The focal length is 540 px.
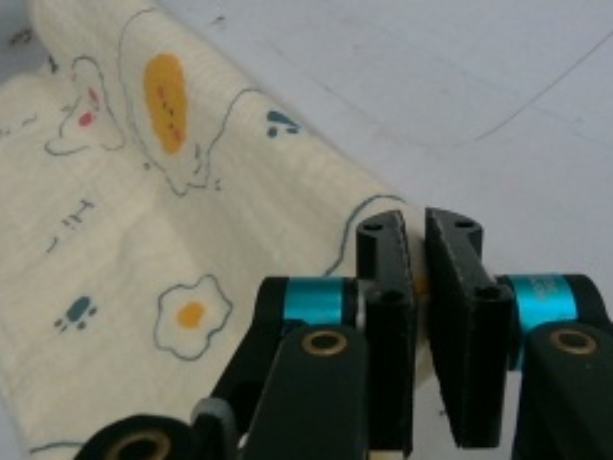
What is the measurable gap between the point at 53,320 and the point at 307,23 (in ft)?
0.536

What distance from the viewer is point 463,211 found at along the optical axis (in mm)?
162

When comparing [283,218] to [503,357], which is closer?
[503,357]

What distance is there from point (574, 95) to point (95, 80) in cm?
20.9

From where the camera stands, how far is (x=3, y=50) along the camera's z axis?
352mm

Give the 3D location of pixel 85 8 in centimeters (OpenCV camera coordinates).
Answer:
(-10.2, -10.3, 26.0)

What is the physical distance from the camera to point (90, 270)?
209 millimetres

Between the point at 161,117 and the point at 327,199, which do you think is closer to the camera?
the point at 327,199

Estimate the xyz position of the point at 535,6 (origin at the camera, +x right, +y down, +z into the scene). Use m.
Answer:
(0.088, -0.086, 0.199)

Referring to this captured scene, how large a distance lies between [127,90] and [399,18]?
120mm

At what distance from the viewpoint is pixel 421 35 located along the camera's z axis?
0.214 metres

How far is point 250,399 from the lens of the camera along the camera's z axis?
7.4cm

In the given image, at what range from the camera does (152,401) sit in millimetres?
167

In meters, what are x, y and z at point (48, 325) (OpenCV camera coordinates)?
(-0.093, 0.034, 0.203)

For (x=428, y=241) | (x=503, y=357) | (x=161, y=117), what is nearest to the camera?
(x=503, y=357)

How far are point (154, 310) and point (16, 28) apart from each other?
0.898ft

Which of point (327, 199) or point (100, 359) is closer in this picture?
point (327, 199)

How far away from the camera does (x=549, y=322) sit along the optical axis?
70 mm

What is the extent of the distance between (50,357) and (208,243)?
67 millimetres

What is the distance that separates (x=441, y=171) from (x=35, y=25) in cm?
23.7

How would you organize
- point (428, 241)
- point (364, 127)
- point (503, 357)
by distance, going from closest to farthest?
point (503, 357) < point (428, 241) < point (364, 127)

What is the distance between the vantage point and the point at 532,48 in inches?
7.39

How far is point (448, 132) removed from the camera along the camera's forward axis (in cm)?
18.1
